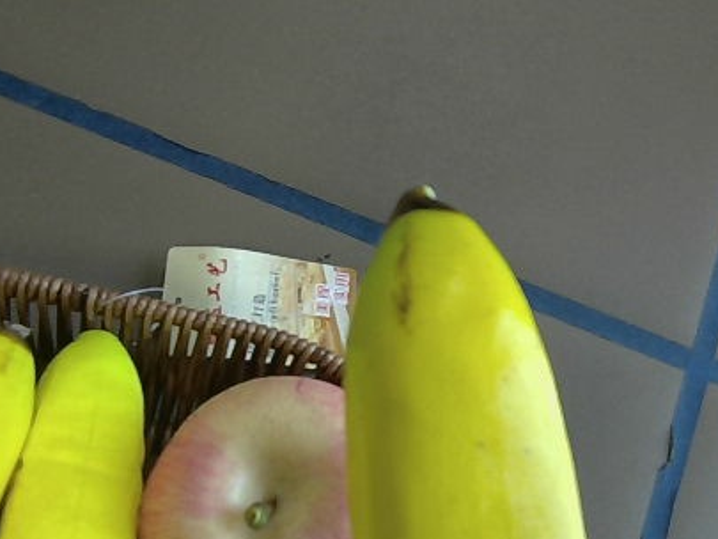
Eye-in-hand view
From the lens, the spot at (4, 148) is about 329 millimeters away.
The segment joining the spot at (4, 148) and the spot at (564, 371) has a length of 237 millimeters.
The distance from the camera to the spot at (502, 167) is 349 millimeters.
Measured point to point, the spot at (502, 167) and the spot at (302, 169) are 85 millimeters apart.
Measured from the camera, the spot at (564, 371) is 323 millimeters away.
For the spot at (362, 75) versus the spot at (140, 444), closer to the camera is the spot at (140, 444).
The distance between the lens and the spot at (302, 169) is 339 millimeters.
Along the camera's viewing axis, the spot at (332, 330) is 315 millimeters out.
